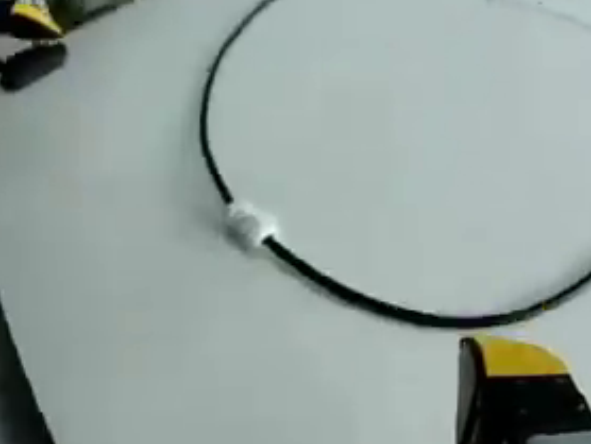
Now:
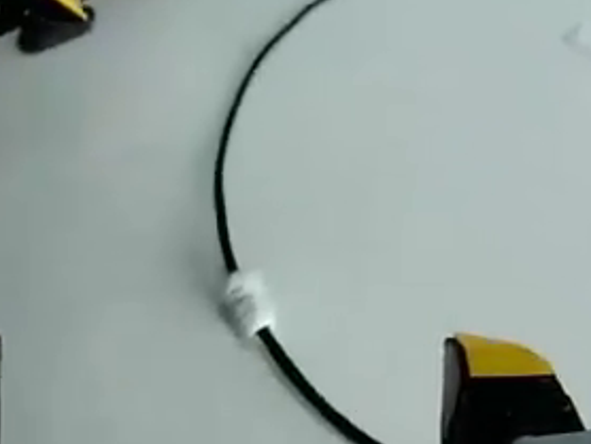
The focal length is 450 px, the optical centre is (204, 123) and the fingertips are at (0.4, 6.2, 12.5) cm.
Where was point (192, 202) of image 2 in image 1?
[184, 165]
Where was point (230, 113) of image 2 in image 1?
[203, 102]
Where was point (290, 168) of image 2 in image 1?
[265, 132]
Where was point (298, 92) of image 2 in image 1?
[259, 78]
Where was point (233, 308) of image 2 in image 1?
[237, 228]
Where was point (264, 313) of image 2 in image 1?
[267, 226]
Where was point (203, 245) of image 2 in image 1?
[204, 197]
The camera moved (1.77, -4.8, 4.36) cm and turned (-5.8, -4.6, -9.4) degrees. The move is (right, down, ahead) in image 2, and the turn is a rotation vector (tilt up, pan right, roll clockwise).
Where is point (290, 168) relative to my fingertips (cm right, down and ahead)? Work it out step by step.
In image 1: (265, 132)
Lens distortion: small
Without the rotation = (265, 132) rotated by (5.8, 4.6, 9.4) degrees = (304, 99)
Shift in y = 99 - 168 = -69 px
Pixels from centre = 99 - 123 = -24 px
Depth = (focal length · move down - pixels from centre · move ahead) / shift = (450 · (-4.8) - (-24) · 4.36) / (-69) = (-2160 - (-104.64)) / (-69) = -2055.36 / (-69) = 29.8 cm
Right of the camera = (x - centre x) · depth / focal length = (290 - 204) · 29.8 / 450 = 5.7 cm
Down from the camera = (y - centre y) · depth / focal length = (168 - 123) · 29.8 / 450 = 3.0 cm
Offset = (right, down, depth) - fingertips = (5.7, 3.0, 29.8) - (0.4, 6.2, 12.5) = (5.3, -3.2, 17.3) cm
Would the fingertips close on that exact spot? no
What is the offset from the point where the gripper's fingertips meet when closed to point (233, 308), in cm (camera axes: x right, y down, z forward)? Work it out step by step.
In image 1: (237, 228)
Lens distortion: small
Without the rotation = (237, 228) rotated by (5.8, 4.6, 9.4) degrees = (259, 189)
Shift in y = 189 - 308 = -119 px
Pixels from centre = 189 - 123 = 66 px
Depth = (focal length · move down - pixels from centre · move ahead) / shift = (450 · (-4.8) - 66 · 4.36) / (-119) = (-2160 - 287.76) / (-119) = -2447.76 / (-119) = 20.6 cm
Right of the camera ≈ 1.4 cm
Down from the camera ≈ 9.0 cm
Offset = (right, down, depth) - fingertips = (1.4, 9.0, 20.6) - (0.4, 6.2, 12.5) = (1.0, 2.8, 8.1) cm
Would the fingertips close on that exact spot? no
